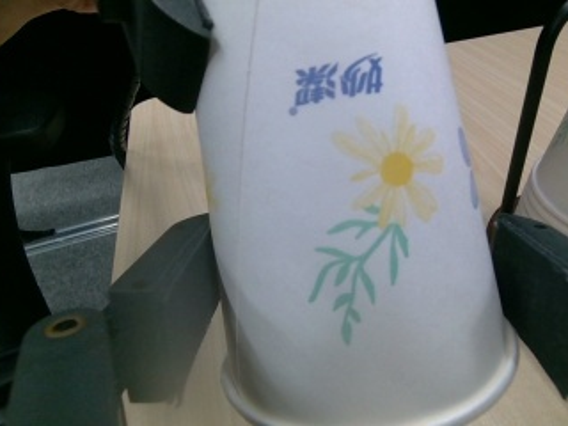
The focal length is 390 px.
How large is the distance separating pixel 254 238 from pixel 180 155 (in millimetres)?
276

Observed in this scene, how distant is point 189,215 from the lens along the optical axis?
0.881 ft

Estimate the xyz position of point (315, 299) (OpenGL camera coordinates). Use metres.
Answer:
(0.006, -0.015, -0.067)

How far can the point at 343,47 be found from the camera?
61 mm

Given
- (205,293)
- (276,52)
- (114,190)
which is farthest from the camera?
(114,190)

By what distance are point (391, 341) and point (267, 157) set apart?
39 millimetres

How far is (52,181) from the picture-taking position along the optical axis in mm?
1493

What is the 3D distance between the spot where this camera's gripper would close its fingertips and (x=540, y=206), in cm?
10.8

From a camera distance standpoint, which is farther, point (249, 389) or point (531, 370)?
point (531, 370)

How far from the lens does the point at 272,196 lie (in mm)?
67

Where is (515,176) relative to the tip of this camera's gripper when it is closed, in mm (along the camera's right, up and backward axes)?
(97, 25, -72)

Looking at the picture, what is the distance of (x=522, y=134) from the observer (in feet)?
0.555

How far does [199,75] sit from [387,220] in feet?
0.135

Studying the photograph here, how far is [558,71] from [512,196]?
27.0cm

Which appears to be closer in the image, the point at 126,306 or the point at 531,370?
the point at 126,306

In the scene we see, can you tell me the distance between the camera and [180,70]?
0.217 feet

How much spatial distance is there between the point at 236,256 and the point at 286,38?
0.039 metres

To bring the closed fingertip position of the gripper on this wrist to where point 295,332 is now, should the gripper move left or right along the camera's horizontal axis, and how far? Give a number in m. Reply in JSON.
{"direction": "left", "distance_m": 0.017}

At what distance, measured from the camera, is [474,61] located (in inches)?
15.96

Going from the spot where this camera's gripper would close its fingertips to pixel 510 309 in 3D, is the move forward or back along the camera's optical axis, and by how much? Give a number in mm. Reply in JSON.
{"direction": "back", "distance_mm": 28}

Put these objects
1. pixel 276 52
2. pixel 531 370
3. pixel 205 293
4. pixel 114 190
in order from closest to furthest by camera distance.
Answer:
pixel 276 52 < pixel 205 293 < pixel 531 370 < pixel 114 190

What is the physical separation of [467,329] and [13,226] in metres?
0.409

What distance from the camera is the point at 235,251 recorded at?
0.074 metres

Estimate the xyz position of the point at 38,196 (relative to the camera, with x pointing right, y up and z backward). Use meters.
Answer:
(-0.860, 0.060, -1.440)

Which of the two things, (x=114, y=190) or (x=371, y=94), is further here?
(x=114, y=190)

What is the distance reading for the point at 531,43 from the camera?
0.428m

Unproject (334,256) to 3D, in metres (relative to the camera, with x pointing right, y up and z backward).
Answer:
(0.009, -0.007, -0.066)
